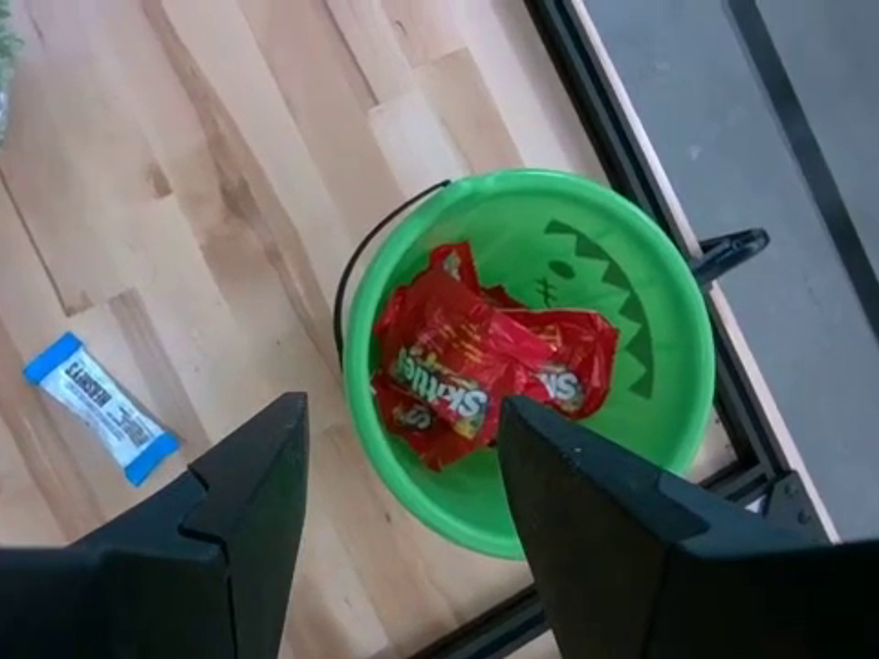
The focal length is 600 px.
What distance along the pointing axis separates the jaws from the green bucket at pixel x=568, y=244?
about 20.1 centimeters
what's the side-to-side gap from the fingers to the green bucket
right 9.4 centimeters
